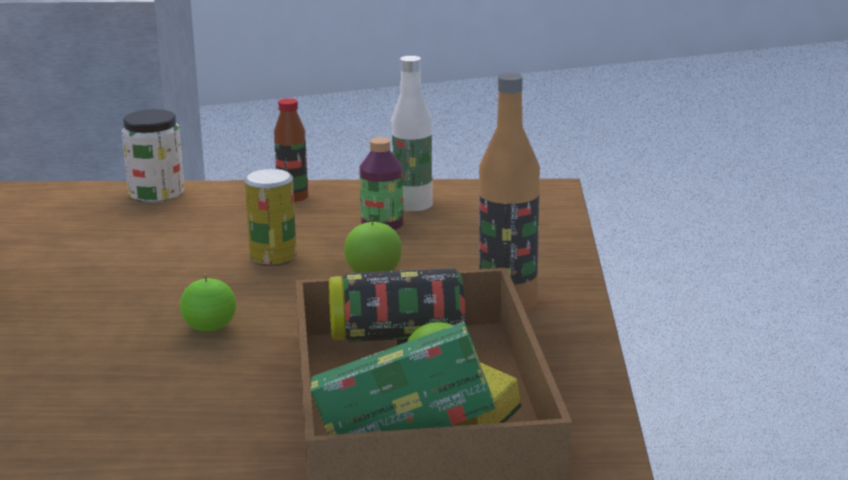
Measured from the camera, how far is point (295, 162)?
2082mm

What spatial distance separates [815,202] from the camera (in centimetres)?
396.7

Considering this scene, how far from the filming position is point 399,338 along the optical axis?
1558 mm

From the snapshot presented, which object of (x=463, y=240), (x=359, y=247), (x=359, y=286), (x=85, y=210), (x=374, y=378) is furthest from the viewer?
(x=85, y=210)

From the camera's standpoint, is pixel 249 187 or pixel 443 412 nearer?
pixel 443 412

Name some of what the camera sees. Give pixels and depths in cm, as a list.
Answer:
- bottle (291, 147): 207.1 cm
- box (406, 386): 132.8 cm

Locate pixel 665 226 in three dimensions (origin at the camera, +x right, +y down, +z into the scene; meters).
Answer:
(0.681, -0.038, 3.810)

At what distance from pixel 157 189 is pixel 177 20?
42.62 inches

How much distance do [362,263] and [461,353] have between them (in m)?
0.50

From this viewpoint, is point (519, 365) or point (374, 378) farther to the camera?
point (519, 365)

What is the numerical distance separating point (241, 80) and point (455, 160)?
1.04 meters

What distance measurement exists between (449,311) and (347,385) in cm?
24.4

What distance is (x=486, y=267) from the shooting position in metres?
1.72

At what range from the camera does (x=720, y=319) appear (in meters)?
3.26

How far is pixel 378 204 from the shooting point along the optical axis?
197.0 cm

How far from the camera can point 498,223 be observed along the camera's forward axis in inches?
66.18

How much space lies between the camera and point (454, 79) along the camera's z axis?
5.23 metres

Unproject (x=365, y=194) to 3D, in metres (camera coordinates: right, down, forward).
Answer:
(-0.085, -0.066, 1.974)
